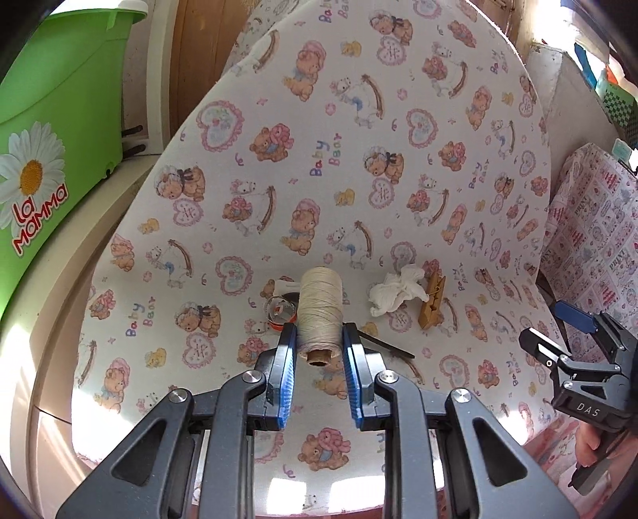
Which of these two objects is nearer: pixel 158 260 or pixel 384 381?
pixel 384 381

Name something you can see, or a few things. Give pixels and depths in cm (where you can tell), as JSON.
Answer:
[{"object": "bench", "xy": [279, 119], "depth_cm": 15.2}, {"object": "thread spool", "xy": [319, 310]}]

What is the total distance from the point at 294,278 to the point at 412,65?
221mm

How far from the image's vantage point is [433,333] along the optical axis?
20.5 cm

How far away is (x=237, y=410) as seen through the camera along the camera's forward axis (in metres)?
0.064

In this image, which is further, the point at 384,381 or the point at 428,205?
the point at 428,205

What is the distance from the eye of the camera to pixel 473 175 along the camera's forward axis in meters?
0.208

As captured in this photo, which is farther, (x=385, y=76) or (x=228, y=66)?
(x=228, y=66)

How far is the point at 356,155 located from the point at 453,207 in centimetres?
12.3

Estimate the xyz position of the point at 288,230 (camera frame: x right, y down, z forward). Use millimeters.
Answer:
(-24, -31, 208)

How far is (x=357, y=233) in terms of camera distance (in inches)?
8.84

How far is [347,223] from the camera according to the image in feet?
0.716

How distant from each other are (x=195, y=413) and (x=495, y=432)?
9.6 centimetres

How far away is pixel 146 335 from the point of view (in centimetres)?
15.2

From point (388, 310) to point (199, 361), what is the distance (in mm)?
160

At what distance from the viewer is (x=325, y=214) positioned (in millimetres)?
210

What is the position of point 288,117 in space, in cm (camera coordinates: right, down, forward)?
(-2.1, -10.8, 15.4)

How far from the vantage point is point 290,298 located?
18.4 centimetres
